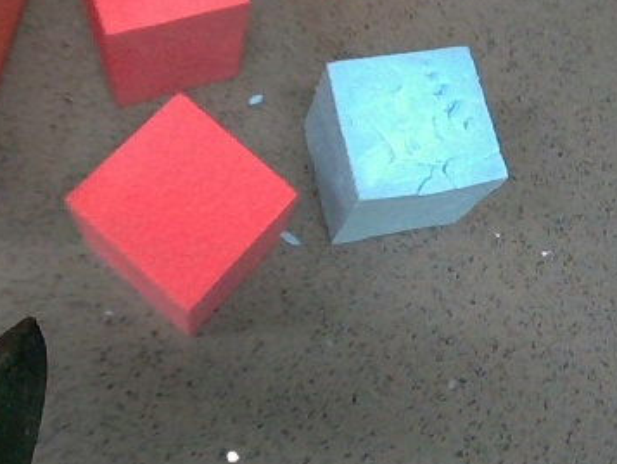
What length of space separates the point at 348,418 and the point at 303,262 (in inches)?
2.69

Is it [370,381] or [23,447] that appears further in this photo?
[370,381]

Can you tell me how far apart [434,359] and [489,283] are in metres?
0.045

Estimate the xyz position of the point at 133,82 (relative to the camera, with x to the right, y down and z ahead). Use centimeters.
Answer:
(-7.6, -6.5, 29.5)

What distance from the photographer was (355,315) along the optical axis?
30.2 centimetres

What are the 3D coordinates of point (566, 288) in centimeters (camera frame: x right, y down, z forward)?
(11.8, 2.6, 32.5)

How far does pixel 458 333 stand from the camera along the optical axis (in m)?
0.308

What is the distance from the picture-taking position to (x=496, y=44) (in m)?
0.363

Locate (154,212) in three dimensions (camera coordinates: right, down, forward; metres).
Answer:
(-0.054, -0.007, 0.238)

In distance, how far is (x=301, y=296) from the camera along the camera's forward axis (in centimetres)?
30.0

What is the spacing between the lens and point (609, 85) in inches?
14.48

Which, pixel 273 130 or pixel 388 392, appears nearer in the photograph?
pixel 388 392

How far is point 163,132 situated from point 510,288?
0.172 m

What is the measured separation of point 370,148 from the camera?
10.35 inches

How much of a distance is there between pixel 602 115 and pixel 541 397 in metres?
0.150

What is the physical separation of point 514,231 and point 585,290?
0.137 feet

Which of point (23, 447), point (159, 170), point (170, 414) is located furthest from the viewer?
point (170, 414)

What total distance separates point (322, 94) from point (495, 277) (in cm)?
11.7

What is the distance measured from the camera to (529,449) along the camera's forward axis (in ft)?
0.976

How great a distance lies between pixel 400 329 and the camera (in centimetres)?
30.3

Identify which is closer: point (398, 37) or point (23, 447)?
point (23, 447)

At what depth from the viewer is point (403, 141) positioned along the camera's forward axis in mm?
267

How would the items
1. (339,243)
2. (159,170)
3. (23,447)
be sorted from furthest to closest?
(339,243), (159,170), (23,447)
